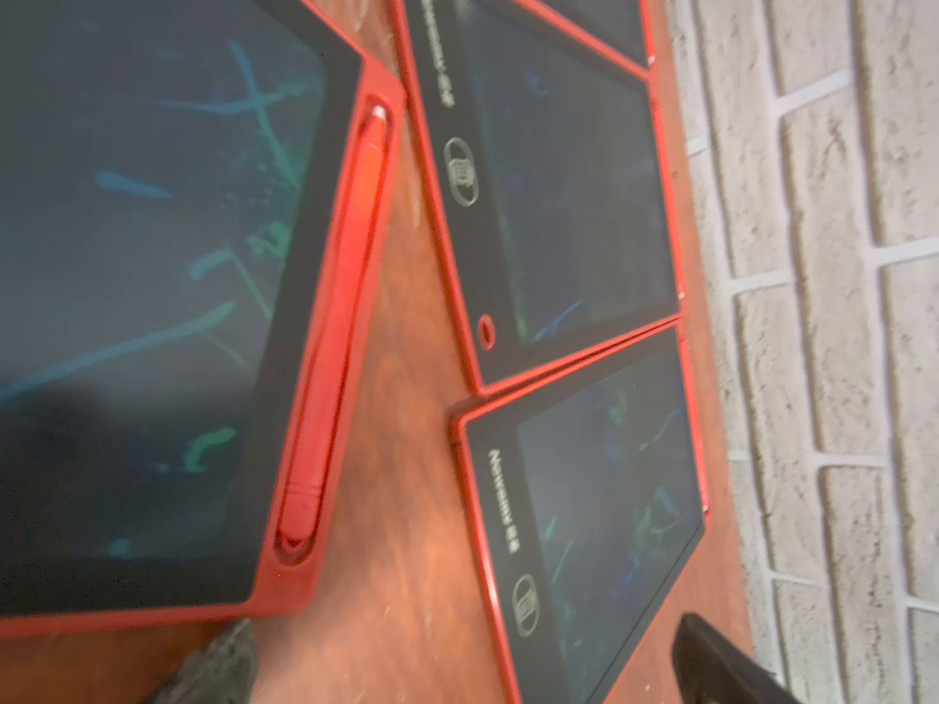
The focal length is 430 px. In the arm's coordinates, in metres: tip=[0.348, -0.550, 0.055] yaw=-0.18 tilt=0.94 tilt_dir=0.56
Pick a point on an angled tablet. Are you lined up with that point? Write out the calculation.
Angled tablet: at (67, 260)
Going straight down, the gripper lands at: (388, 594)
Error right in the picture ≈ -0.069 m
Error up in the picture ≈ 0.070 m
Picture right, in the arm's axes = (cos(yaw), sin(yaw)) = (cos(-0.18), sin(-0.18)) = (0.984, -0.179)
Picture up, in the arm's axes = (-sin(yaw), cos(yaw)) = (0.179, 0.984)
Move = error right × picture right + error up × picture up = -0.069 × (0.984, -0.179) + 0.070 × (0.179, 0.984) = (-0.055, 0.081) m
Target = tip + move = (0.348, -0.550) + (-0.055, 0.081) = (0.293, -0.469) m
Length of the move = √((-0.055)² + 0.081²) = 0.098 m
Lined up (within 0.02 m)? 0.098 ≥ 0.02, so no
